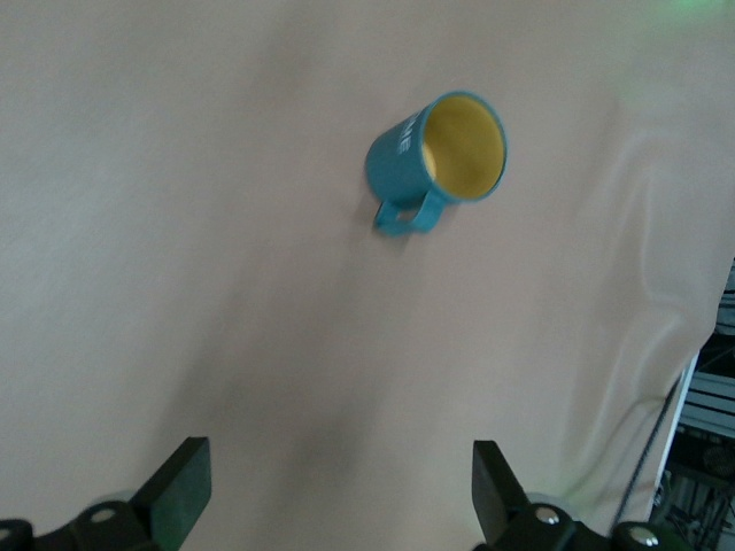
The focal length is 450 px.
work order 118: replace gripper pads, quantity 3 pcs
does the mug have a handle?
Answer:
yes, it has a handle on its side.
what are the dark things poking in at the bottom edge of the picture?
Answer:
the gripper's fingers
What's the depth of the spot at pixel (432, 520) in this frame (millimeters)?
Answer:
425
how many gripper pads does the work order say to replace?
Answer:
3 pcs
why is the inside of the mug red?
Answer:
it's not red, the inside of the mug is yellow.
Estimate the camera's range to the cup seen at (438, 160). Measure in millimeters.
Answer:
387
